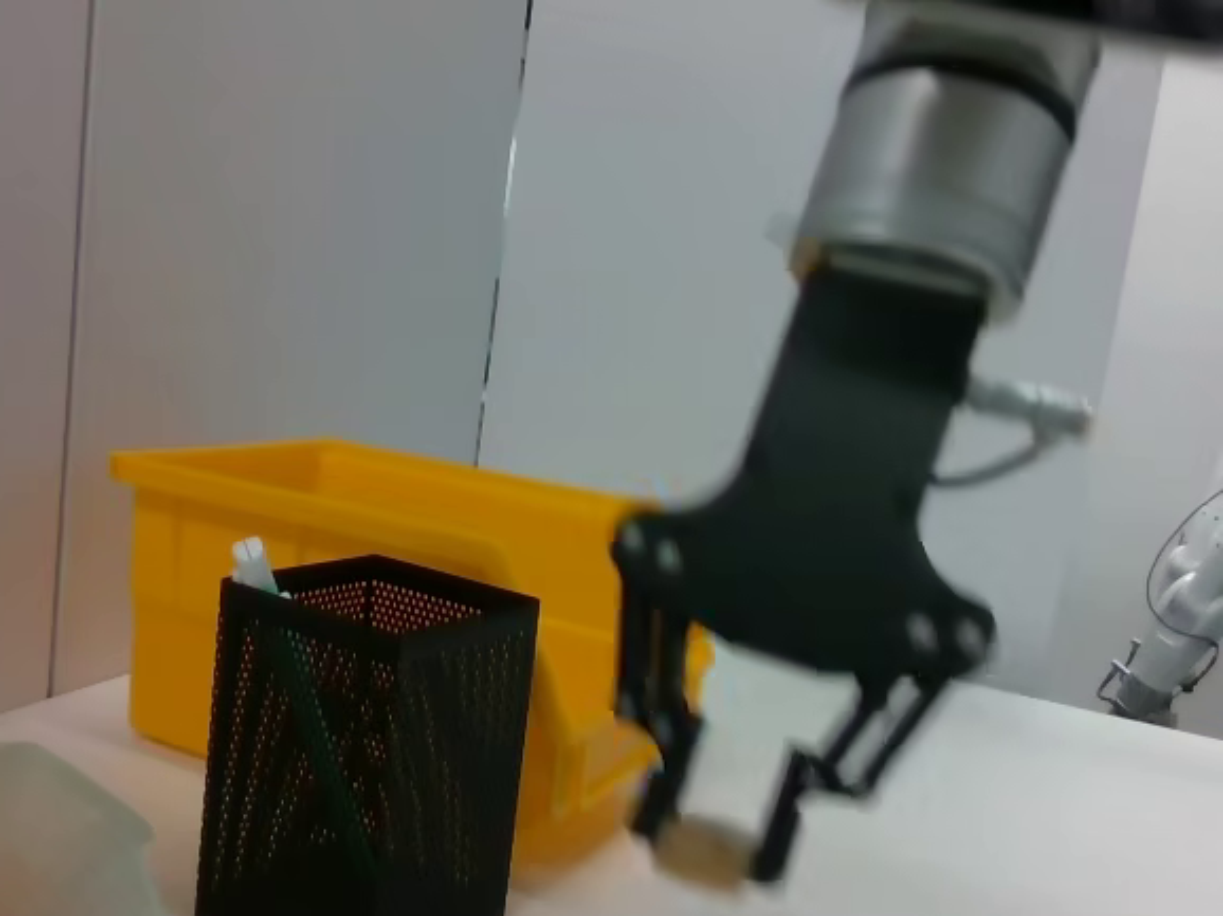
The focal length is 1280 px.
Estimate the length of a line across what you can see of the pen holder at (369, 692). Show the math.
Actual span ≈ 9.6 cm
Opposite edges: (207, 764), (517, 793)
Apparent span = sqrt((517 - 207)^2 + (793 - 764)^2) = 311 px
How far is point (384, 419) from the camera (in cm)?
79.0
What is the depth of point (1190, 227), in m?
2.100
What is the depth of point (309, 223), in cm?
68.5
